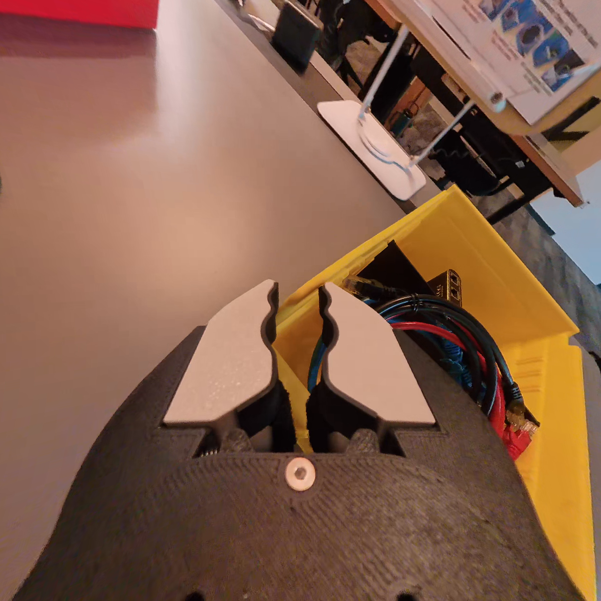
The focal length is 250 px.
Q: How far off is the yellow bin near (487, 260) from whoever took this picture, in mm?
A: around 288 mm
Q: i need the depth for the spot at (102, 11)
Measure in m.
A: around 0.269 m
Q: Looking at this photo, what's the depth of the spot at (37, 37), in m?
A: around 0.236 m
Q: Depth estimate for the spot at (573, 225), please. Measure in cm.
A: around 339.6 cm
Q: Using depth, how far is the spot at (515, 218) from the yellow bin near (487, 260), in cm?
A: around 398.5 cm
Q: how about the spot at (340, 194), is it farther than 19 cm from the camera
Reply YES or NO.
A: YES
